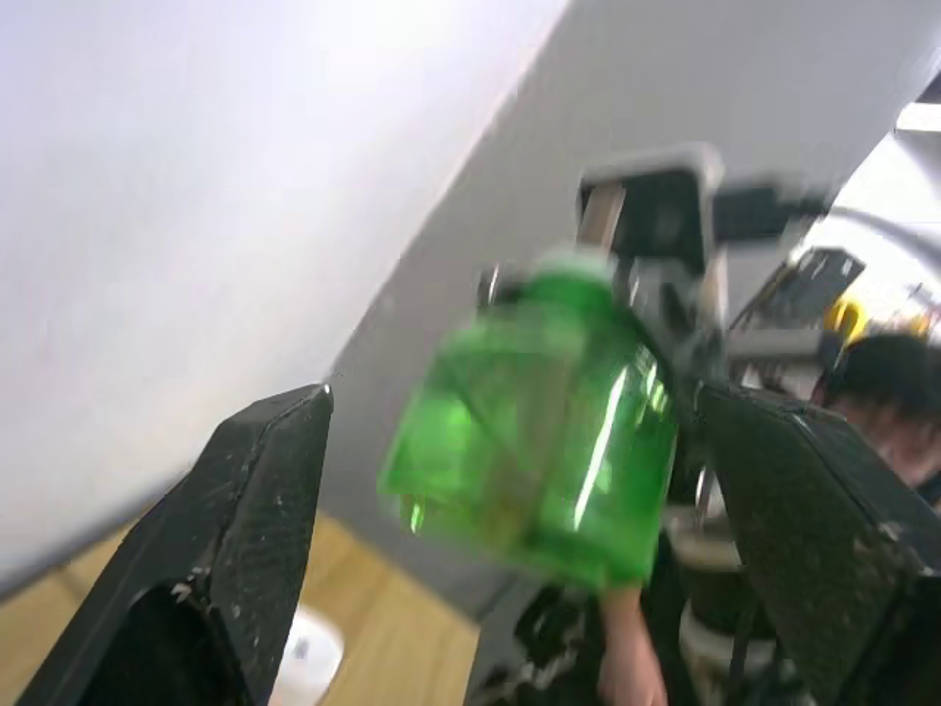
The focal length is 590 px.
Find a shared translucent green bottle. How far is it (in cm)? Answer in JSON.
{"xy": [531, 455], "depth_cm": 9.7}
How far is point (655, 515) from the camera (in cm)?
10.6
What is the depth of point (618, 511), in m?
0.096
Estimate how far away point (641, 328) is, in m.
0.125
